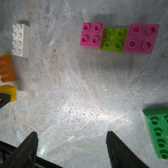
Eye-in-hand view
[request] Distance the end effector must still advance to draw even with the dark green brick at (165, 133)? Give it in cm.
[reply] roughly 2.9 cm
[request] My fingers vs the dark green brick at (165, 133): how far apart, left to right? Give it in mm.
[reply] 135 mm to the right
